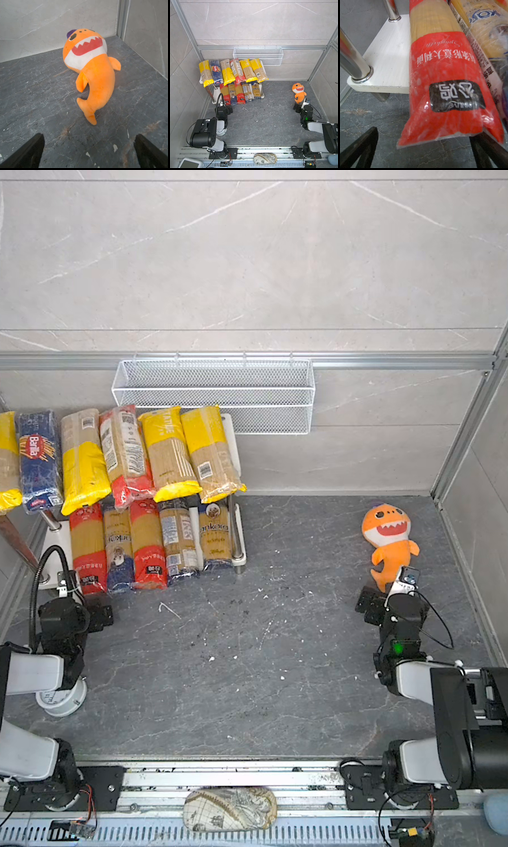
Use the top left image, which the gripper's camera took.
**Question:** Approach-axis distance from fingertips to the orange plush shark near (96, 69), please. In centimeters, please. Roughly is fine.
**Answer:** 13

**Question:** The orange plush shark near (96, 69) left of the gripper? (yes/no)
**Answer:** no

